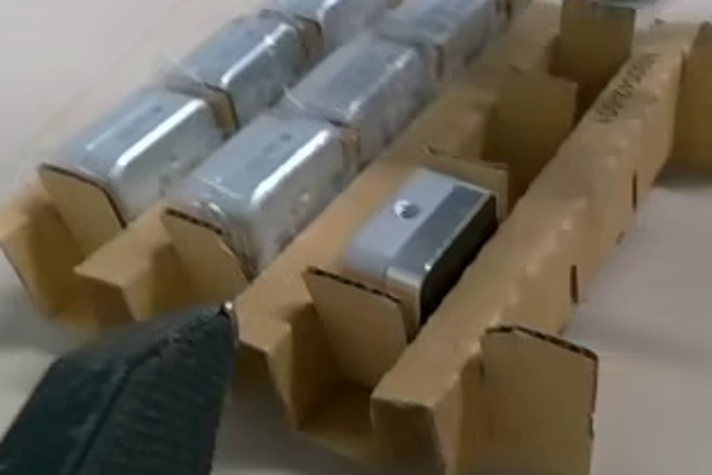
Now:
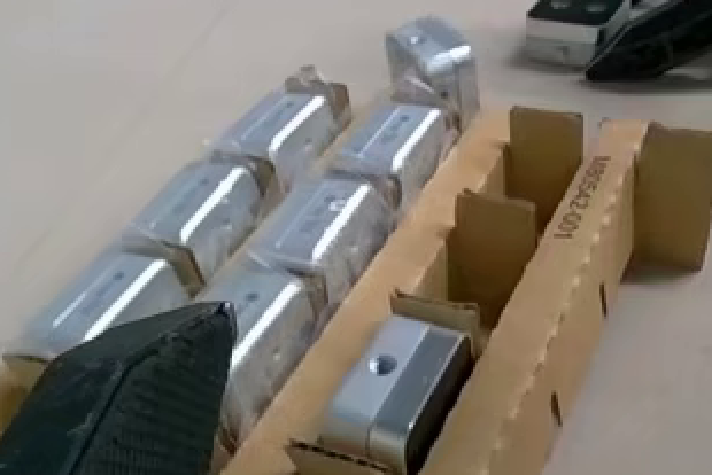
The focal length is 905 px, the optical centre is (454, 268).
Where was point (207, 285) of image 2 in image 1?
[242, 129]
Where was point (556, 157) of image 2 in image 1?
[604, 49]
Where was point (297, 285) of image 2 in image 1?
[332, 132]
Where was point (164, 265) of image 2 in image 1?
[202, 104]
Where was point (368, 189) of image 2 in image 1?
[412, 54]
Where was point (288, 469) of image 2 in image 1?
[304, 299]
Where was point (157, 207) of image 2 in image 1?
[202, 53]
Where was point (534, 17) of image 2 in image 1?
out of view
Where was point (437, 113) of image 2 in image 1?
out of view
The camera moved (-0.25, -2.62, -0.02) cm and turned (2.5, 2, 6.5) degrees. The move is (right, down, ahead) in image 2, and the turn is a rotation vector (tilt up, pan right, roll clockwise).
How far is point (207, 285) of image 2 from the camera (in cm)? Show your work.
Match in image 1: (242, 129)
Lens distortion: small
With the camera's turn undone = (242, 129) rotated by (-2.5, -2, -6.5) degrees = (197, 195)
Shift in y = 195 - 285 = -90 px
Pixels from centre = 195 - 268 = -73 px
Depth = (focal length * move down - pixels from centre * move ahead) / shift = (905 * (-2.62) - (-73) * (-0.02)) / (-90) = (-2371.1 - 1.46) / (-90) = -2372.56 / (-90) = 26.4 cm
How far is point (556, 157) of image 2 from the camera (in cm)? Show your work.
Match in image 1: (604, 49)
Lens distortion: small
With the camera's turn undone = (604, 49) rotated by (-2.5, -2, -6.5) degrees = (547, 78)
Shift in y = 78 - 157 = -79 px
Pixels from centre = 78 - 268 = -190 px
Depth = (focal length * move down - pixels from centre * move ahead) / shift = (905 * (-2.62) - (-190) * (-0.02)) / (-79) = (-2371.1 - 3.8) / (-79) = -2374.9 / (-79) = 30.1 cm
